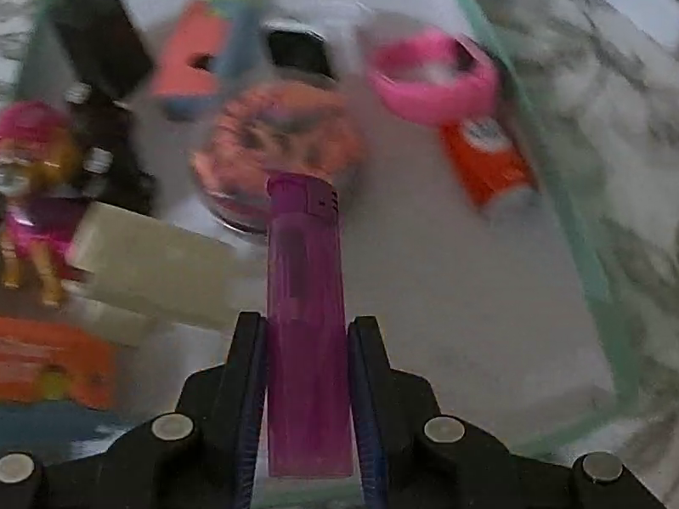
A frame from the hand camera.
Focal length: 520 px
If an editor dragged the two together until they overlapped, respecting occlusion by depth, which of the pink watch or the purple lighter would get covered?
the pink watch

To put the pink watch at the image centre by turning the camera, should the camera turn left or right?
right

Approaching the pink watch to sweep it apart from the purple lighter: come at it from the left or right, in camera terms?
left

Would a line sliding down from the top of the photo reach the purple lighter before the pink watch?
no

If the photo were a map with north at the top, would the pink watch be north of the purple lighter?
yes

